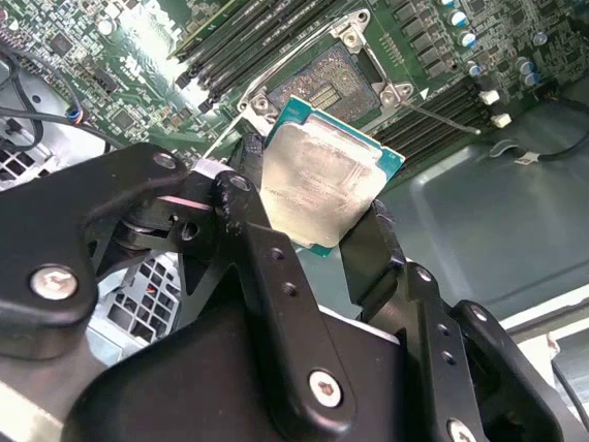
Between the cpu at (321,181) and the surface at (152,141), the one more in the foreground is the cpu at (321,181).
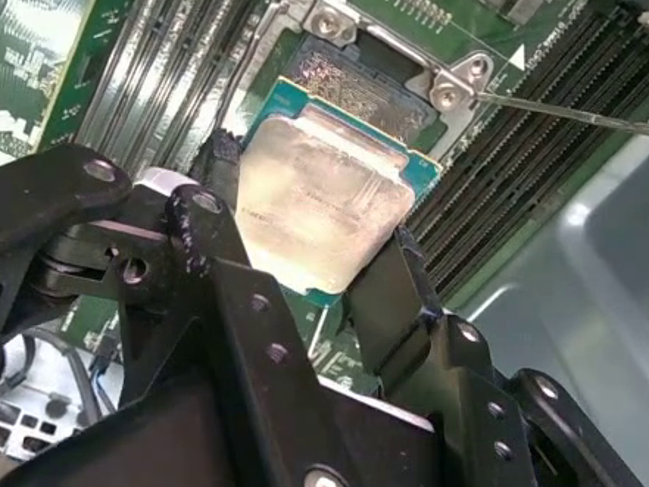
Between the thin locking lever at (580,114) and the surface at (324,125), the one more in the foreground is the surface at (324,125).
